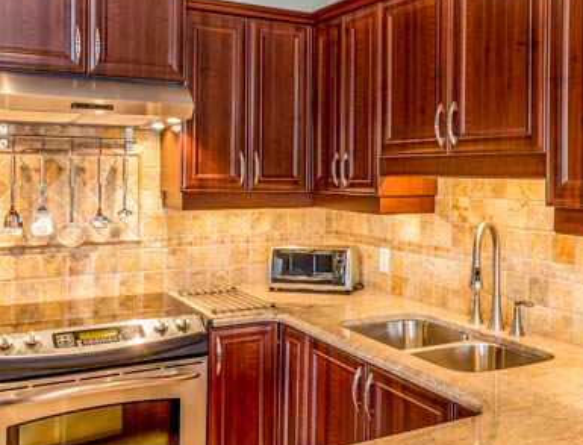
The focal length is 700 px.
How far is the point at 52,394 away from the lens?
261 centimetres

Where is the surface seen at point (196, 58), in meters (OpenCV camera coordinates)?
(-0.43, -0.75, 3.14)

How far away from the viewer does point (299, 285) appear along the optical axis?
346cm

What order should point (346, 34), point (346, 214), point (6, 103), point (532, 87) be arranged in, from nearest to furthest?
point (532, 87), point (6, 103), point (346, 34), point (346, 214)

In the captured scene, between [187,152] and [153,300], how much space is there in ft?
2.34

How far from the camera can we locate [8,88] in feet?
8.47

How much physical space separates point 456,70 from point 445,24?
183mm

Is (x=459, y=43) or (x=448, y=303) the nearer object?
(x=459, y=43)

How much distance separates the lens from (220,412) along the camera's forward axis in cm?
297

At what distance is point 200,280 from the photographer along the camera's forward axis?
11.7ft

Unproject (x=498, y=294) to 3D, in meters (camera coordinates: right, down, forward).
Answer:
(0.79, 0.27, 2.63)

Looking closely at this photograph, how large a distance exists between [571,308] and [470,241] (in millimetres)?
566

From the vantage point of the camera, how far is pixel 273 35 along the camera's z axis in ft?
10.8

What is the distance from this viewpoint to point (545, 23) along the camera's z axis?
80.6 inches

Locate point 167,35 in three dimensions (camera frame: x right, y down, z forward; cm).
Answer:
(-52, -79, 293)

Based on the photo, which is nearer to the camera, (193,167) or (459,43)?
(459,43)

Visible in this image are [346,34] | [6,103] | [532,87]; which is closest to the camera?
[532,87]

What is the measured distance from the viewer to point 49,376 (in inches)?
103

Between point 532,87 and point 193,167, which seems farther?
point 193,167

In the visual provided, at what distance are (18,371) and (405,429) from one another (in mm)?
1369

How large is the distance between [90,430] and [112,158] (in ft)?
4.05

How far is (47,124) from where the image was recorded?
125 inches

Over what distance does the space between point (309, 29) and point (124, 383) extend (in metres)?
1.82
